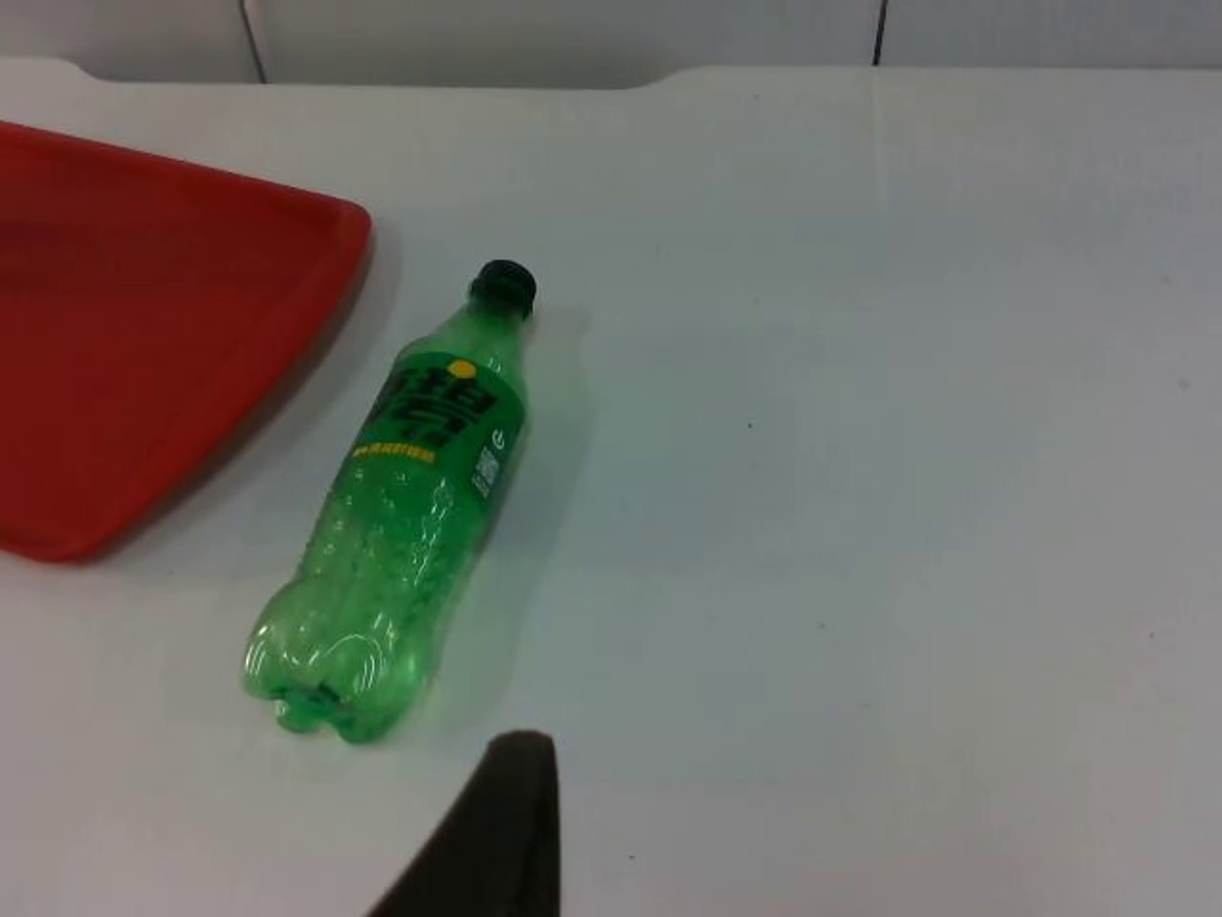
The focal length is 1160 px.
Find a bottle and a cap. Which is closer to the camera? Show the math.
Bottle: pixel (346, 644), depth ≈ 40.6 cm
Cap: pixel (506, 285), depth ≈ 54.4 cm
Comparison: 40.6 < 54.4
Closer to the camera: bottle
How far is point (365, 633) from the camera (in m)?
0.410
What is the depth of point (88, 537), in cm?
48.7
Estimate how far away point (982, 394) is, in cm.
53.6
